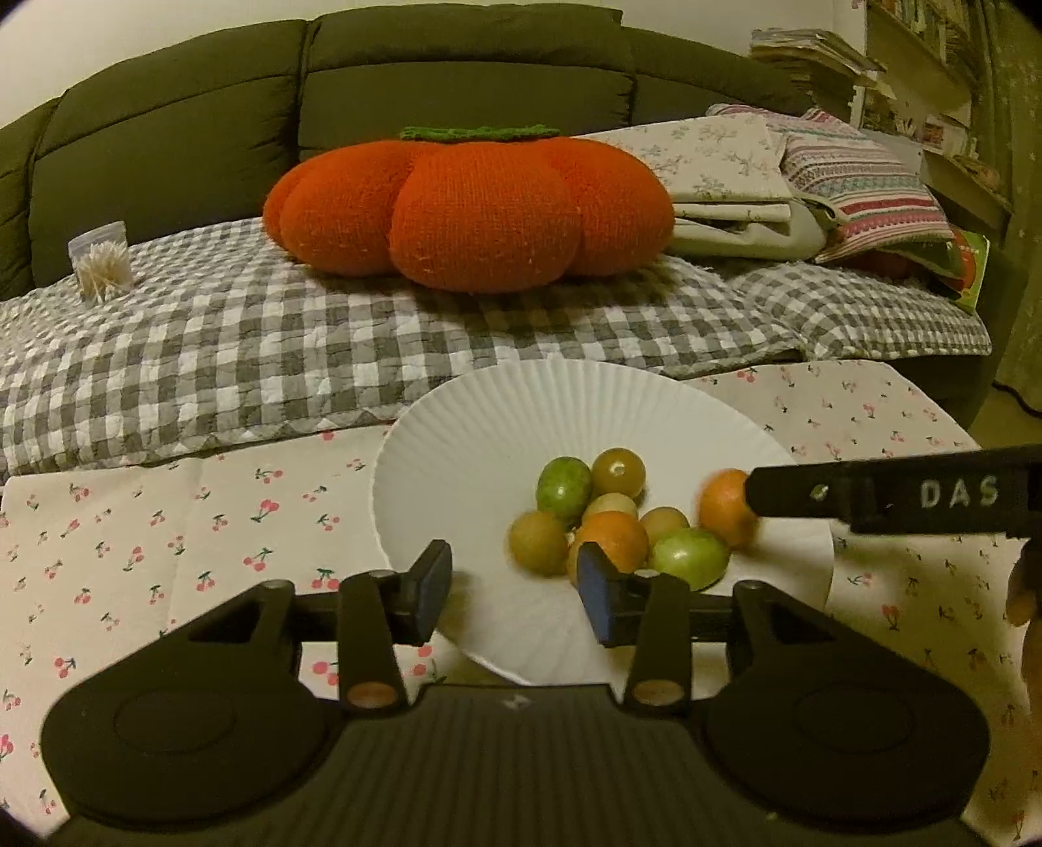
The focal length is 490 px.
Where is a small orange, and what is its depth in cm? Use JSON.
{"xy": [725, 513], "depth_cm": 19.4}
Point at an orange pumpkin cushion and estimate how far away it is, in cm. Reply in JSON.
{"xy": [472, 215], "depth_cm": 27.6}
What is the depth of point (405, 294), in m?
0.329
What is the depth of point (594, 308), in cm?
35.5
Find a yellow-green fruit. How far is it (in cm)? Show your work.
Position in the image: (537, 542)
Endpoints: (538, 511), (538, 574)
Apparent span = 574 - 511 = 63 px
Real span ~ 2.7 cm
Depth = focal length * real span / apparent span = 490 * 2.7 / 63 = 21.0 cm
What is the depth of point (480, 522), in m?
0.215
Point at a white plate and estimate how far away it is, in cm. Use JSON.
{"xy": [461, 462], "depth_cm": 23.3}
